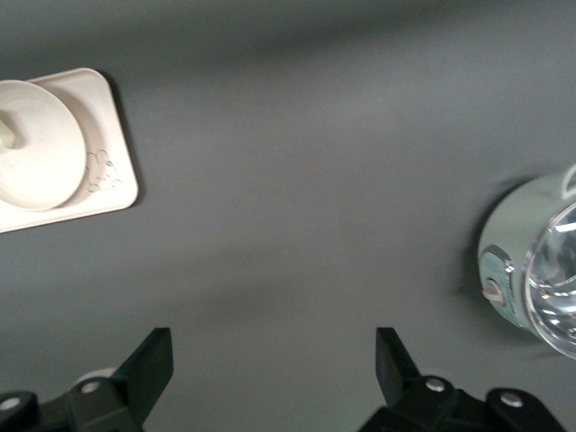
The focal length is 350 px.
<question>need distance the spot at pixel (471, 85) to the tray at (109, 180)
(Unit: metres) Number only.</question>
<answer>0.587</answer>
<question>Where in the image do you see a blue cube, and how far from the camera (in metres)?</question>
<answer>blue cube not visible</answer>
